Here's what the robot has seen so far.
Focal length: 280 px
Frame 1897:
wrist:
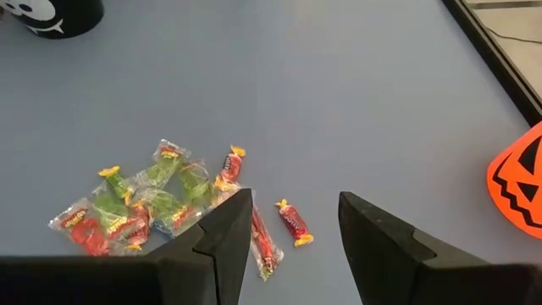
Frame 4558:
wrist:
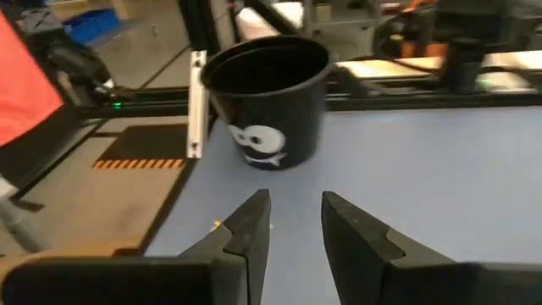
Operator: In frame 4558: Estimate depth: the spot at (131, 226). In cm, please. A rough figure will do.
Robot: approximately 140 centimeters
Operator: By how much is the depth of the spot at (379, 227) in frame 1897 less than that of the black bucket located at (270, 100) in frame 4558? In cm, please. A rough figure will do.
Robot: 18 centimeters
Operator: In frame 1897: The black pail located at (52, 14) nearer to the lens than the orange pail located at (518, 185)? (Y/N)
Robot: N
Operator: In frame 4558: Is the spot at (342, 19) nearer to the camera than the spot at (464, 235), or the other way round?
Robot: the spot at (464, 235)
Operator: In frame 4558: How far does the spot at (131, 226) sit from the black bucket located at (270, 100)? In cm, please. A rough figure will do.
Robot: approximately 141 centimeters
